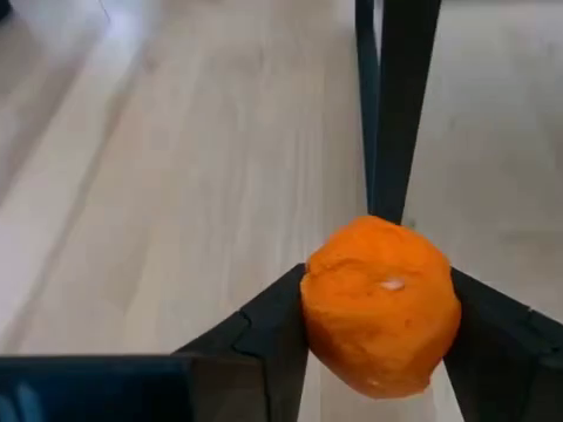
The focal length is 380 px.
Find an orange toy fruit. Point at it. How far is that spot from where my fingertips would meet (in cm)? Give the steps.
Where the fingertips would meet: pixel (367, 277), depth: about 10.9 cm
Orange toy fruit: pixel (380, 303), depth: about 7.8 cm
Forward = object depth - fingertip depth = 7.8 - 10.9 = -3.1 cm
Right of the fingertips: about 0.0 cm
Down from the fingertips: about 0.0 cm
Straight-line distance = sqrt(forward^2 + right^2 + down^2) = sqrt((-3.1)^2 + 0.0^2 + 0.0^2) = 3.1 cm
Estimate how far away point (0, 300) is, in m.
0.185
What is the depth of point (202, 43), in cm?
30.7
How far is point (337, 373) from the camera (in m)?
0.084
